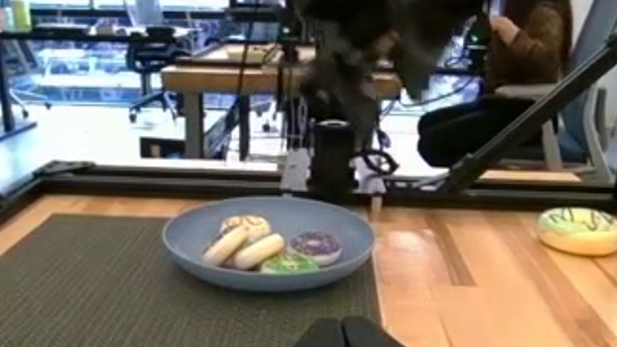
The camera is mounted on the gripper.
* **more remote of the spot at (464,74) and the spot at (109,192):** The spot at (464,74).
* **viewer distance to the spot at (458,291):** 0.5 m.
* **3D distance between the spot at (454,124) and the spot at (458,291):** 2.2 m.
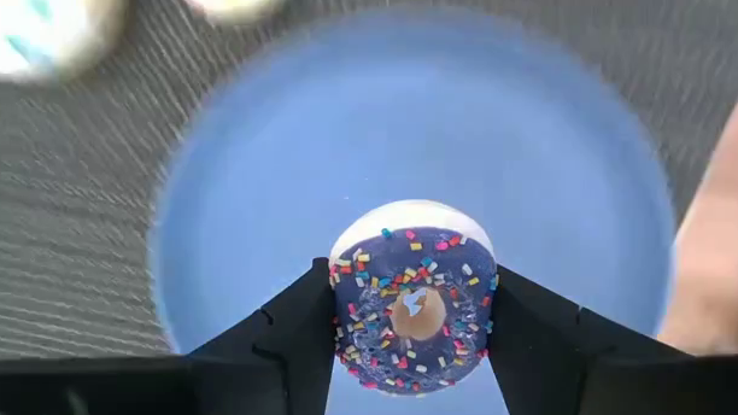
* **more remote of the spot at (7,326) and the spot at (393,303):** The spot at (7,326).
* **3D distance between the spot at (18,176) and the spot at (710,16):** 0.3 m.
